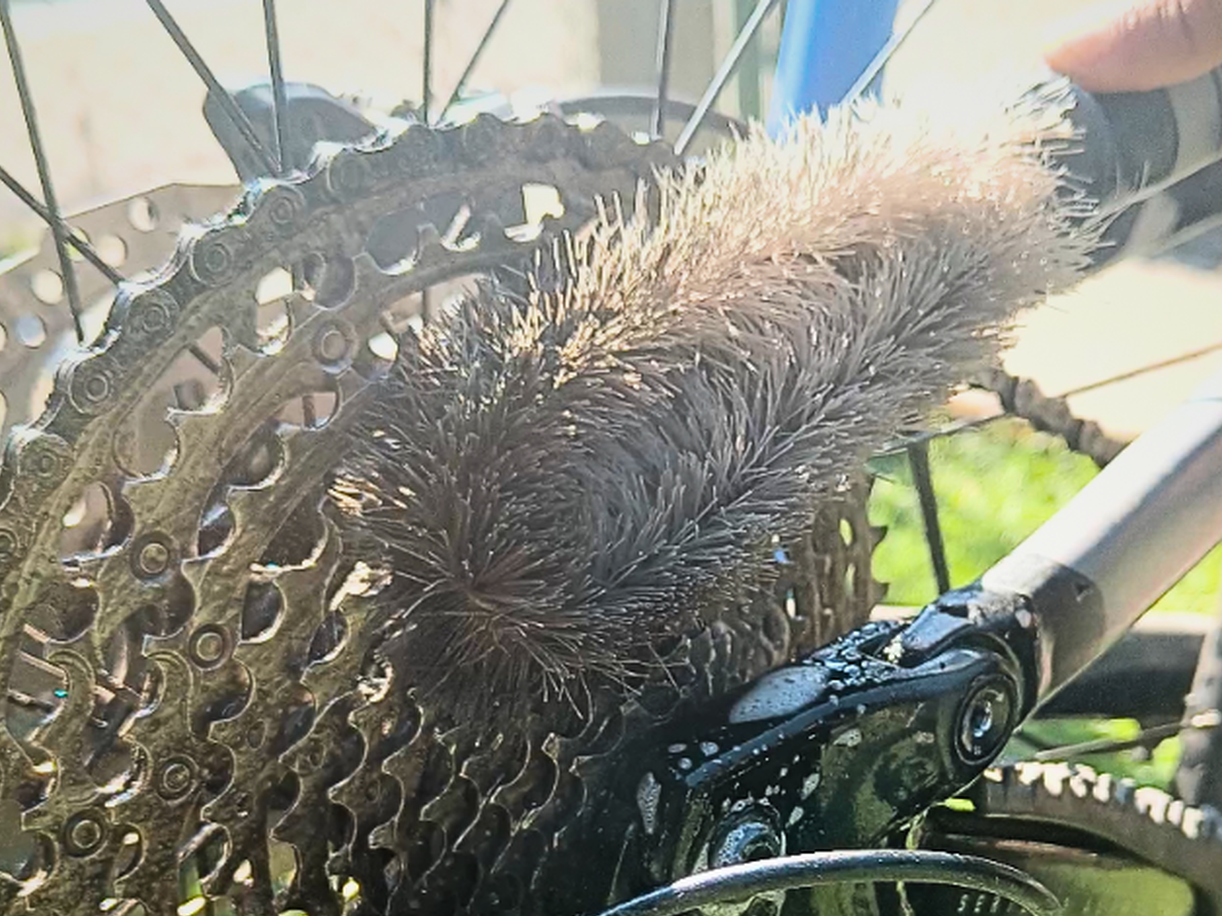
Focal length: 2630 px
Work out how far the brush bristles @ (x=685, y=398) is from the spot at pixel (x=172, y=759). About 4.4 in, straight-line.
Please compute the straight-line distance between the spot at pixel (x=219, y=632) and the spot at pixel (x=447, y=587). Looks like 1.6 in.
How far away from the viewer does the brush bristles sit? It's 18.6 in away.
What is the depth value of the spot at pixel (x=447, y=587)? 17.9 in from the camera.
